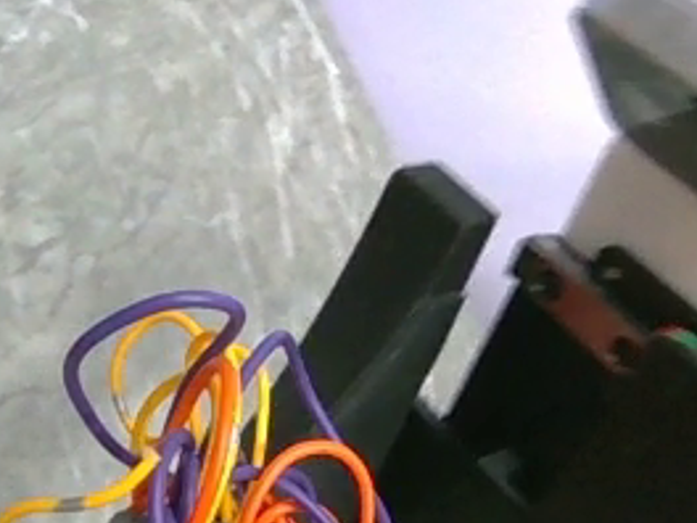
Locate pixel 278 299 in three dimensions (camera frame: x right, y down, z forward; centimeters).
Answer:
(-3.5, 2.0, 56.2)

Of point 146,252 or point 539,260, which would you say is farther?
point 146,252

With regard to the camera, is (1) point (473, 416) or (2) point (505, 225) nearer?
(1) point (473, 416)

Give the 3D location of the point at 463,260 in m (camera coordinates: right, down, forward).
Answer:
(0.021, 0.000, 0.215)

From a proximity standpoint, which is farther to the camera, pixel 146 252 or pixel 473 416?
pixel 146 252

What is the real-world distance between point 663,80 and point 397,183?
0.191 feet

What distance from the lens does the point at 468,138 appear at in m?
0.78

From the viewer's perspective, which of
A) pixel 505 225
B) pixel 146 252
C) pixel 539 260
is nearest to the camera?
pixel 539 260

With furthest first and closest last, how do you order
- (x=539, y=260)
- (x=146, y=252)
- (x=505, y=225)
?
(x=505, y=225) → (x=146, y=252) → (x=539, y=260)

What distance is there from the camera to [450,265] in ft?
0.70

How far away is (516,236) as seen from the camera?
2.567 feet

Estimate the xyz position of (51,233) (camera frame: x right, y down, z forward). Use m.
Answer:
(-0.115, -0.010, 0.436)

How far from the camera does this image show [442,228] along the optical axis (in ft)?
0.70

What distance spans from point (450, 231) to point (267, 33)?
46.9 centimetres

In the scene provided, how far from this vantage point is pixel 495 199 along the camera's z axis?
2.563 feet

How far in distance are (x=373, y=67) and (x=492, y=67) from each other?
0.08 m

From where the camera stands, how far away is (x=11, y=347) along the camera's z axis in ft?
1.29

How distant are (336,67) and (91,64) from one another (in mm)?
251

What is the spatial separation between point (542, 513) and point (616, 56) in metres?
0.09

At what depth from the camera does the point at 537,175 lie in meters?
0.77

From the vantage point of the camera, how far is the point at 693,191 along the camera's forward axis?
20.0 centimetres

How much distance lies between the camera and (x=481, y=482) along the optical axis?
0.760 feet

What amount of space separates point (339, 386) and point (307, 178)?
42.5cm
